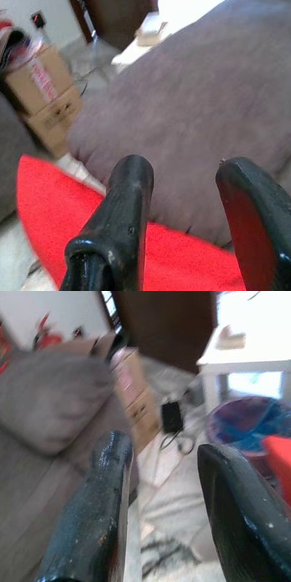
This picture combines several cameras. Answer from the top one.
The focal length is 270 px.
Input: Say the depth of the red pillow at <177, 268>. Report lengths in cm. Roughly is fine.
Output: 23 cm
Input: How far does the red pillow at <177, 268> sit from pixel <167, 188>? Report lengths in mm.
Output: 81 mm
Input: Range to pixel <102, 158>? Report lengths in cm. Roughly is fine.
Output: 32 cm
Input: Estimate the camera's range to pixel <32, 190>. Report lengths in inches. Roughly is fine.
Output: 14 in
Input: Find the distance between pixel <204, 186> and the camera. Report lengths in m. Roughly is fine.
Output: 0.28 m
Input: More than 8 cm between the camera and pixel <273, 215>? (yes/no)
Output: no
